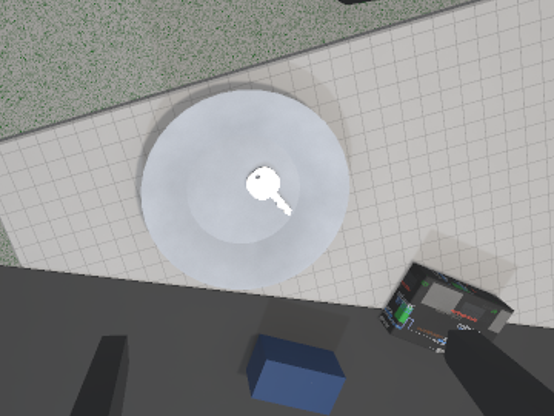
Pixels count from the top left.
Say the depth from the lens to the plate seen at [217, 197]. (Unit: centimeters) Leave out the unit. 40
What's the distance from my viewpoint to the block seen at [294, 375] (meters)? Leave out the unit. 0.42
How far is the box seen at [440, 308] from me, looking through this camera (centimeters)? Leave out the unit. 44
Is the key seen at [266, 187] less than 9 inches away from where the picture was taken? No.
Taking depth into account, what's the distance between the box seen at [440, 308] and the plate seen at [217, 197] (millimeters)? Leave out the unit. 202
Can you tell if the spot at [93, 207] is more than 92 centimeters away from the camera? No.
